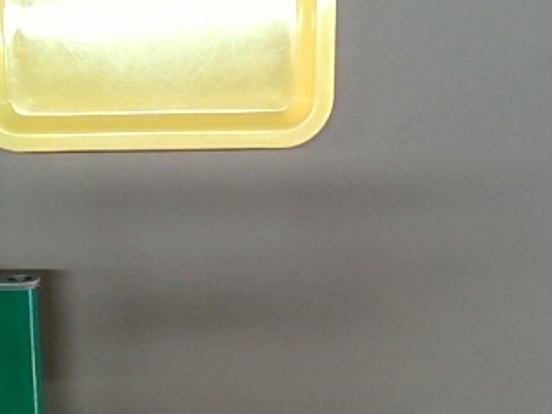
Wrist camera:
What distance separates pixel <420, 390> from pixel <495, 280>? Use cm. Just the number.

10.9

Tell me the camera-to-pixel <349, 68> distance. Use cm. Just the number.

51.7

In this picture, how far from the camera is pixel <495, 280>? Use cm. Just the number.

55.9

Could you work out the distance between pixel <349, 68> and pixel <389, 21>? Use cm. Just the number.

4.5

